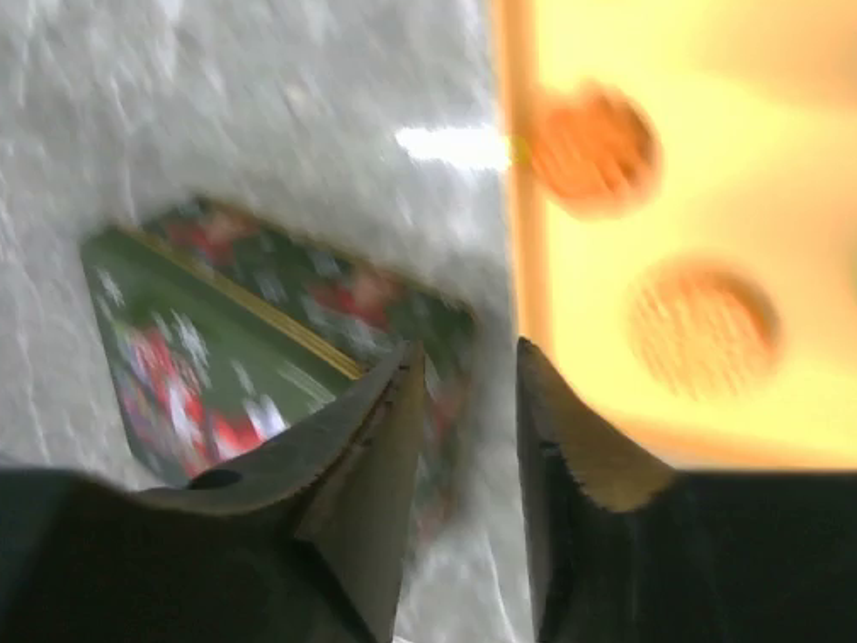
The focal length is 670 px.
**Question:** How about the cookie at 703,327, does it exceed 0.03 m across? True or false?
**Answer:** True

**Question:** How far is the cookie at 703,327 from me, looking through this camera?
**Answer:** About 24.1 cm.

